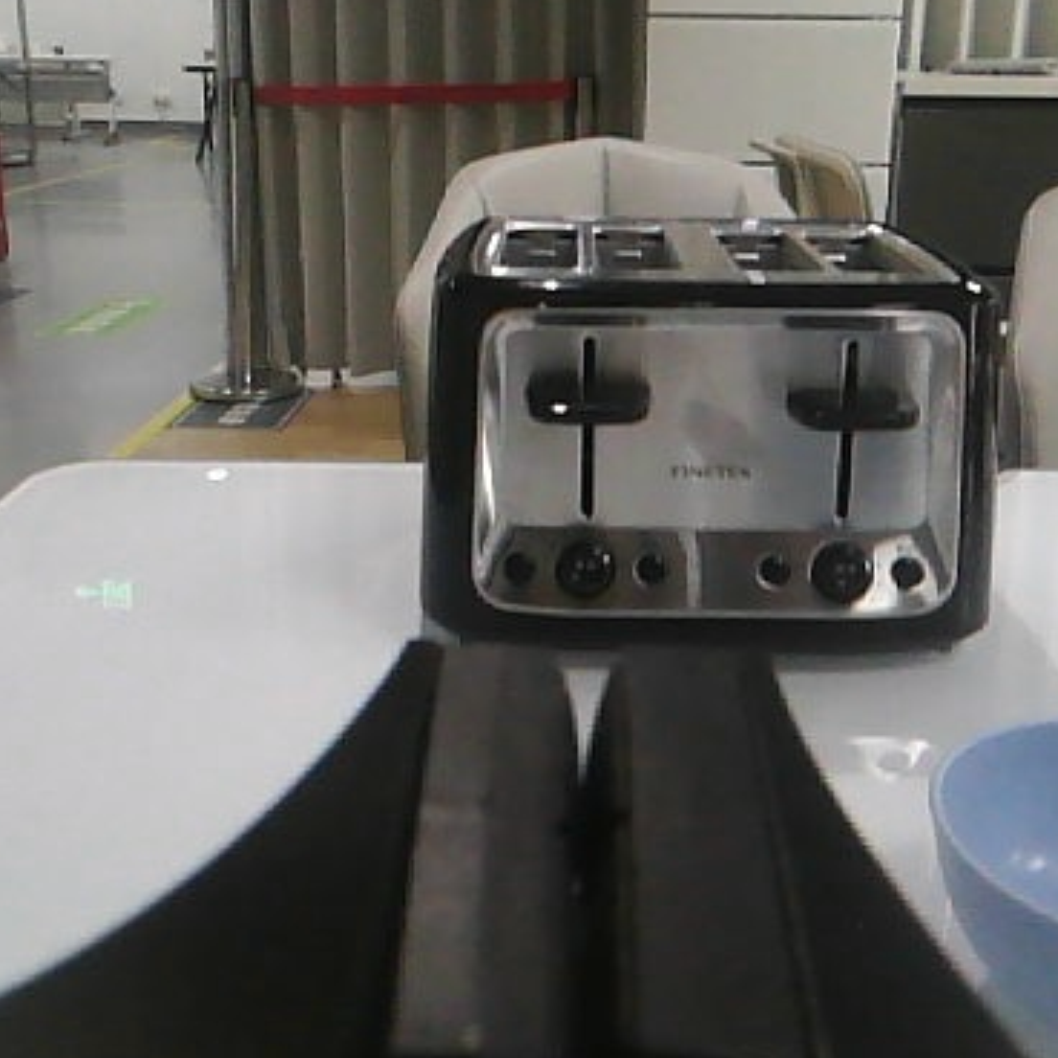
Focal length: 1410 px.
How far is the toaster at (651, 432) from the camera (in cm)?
63.0
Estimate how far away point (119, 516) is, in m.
0.83
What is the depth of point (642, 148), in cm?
163.9
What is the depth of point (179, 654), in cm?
65.3
